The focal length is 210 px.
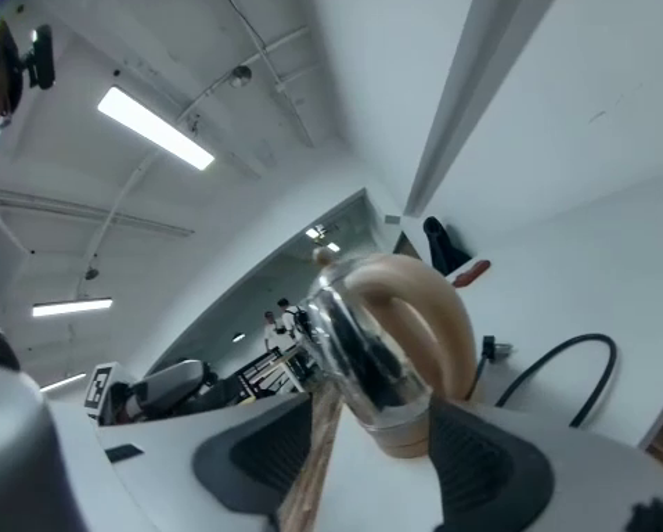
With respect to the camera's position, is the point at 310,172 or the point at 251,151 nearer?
the point at 251,151

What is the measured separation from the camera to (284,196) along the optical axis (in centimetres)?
311.3

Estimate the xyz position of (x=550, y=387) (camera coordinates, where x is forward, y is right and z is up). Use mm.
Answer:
(100, 184, -100)

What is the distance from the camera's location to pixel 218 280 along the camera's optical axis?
3.329 meters

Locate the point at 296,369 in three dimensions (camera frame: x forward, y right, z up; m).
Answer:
(4.498, -0.855, -2.348)

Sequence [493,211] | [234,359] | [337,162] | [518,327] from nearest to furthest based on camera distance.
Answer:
1. [518,327]
2. [493,211]
3. [337,162]
4. [234,359]

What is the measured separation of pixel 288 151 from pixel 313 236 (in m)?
2.441

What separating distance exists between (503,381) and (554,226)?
0.683 meters

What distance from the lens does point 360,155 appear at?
8.719 ft

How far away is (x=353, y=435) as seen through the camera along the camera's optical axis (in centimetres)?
24.3

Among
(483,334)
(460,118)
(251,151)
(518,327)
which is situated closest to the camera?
(518,327)

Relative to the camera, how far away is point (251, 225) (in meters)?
3.212

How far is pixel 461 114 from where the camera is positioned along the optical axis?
2.840 ft

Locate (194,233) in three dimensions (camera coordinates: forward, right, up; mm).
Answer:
(3444, -2391, 600)

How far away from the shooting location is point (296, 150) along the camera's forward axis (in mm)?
3106

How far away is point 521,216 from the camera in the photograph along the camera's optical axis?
0.865 meters

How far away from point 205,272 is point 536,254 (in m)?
4.013

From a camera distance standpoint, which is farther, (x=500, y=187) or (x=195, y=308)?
(x=195, y=308)

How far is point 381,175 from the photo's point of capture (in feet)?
7.906

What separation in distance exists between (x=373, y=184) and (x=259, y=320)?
4.302 meters

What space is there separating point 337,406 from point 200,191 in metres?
3.554

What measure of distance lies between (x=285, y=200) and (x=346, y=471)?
3.246 meters
